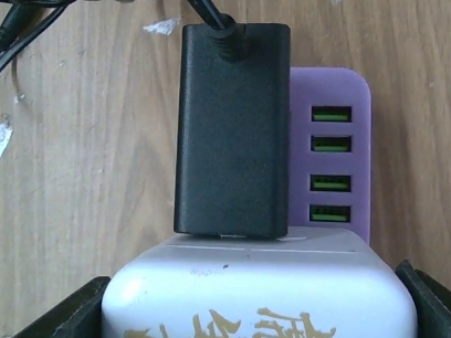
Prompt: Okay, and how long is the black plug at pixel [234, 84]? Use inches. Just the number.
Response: 1.8

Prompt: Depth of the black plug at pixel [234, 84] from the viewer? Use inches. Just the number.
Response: 3.8

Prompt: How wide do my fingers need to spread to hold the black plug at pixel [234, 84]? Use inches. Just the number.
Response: 1.0

